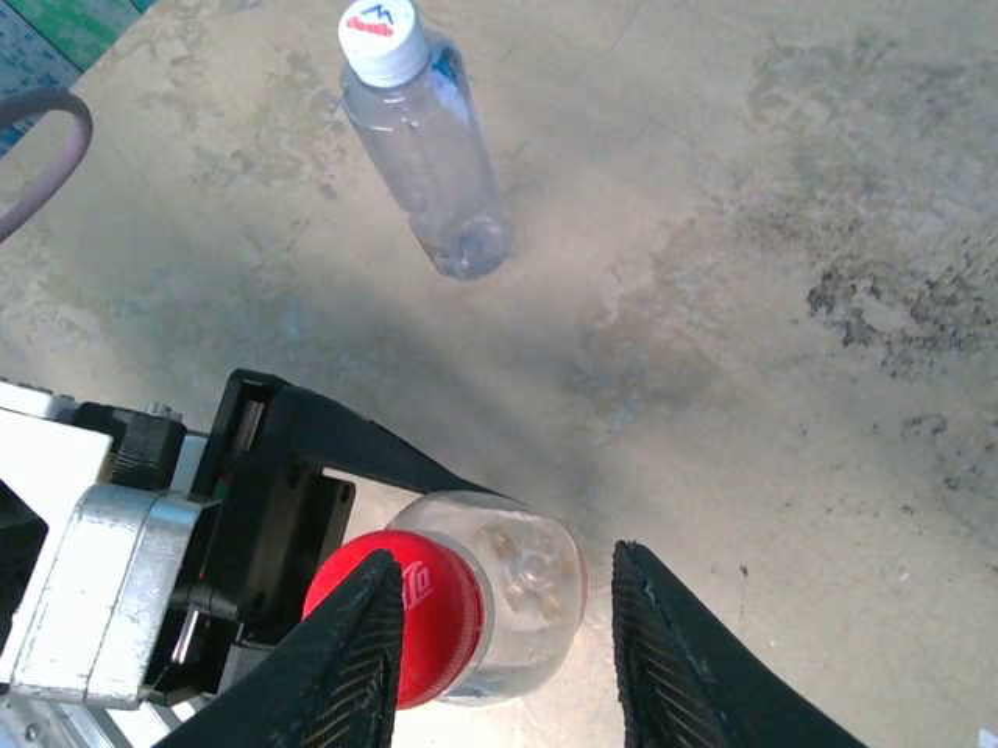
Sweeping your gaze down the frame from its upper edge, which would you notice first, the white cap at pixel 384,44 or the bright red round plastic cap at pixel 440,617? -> the white cap
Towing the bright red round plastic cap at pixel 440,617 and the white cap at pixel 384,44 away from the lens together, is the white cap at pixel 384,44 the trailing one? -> no
